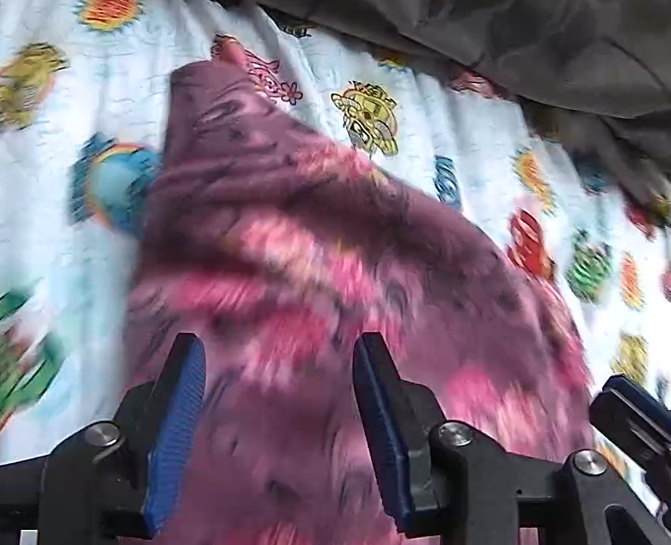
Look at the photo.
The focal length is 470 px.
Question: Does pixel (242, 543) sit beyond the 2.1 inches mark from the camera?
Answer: Yes

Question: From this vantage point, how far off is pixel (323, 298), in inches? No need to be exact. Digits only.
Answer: 5

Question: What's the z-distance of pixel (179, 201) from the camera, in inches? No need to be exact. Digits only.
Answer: 5

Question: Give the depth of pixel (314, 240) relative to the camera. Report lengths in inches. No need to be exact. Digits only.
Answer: 6

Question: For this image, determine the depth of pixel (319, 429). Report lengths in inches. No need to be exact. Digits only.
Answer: 5

